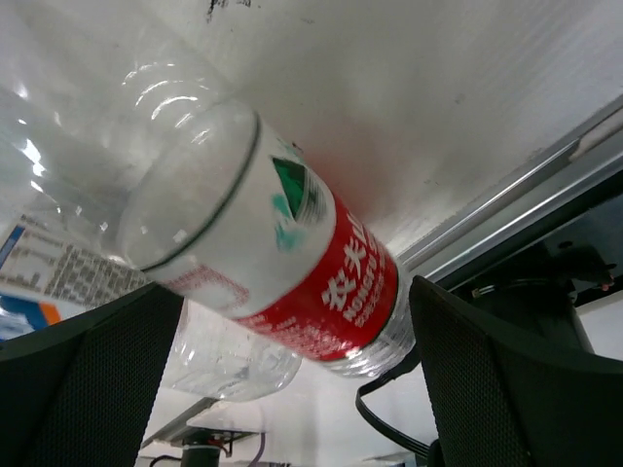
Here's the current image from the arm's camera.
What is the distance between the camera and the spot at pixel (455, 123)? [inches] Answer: 5.5 inches.
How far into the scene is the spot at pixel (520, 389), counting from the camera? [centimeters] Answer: 6.9 centimeters.
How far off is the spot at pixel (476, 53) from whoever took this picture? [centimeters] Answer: 11.8 centimeters.
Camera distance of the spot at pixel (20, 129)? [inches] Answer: 5.6 inches.
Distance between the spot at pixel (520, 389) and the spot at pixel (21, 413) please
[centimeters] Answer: 9.1 centimeters.
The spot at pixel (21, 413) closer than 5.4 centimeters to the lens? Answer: No.
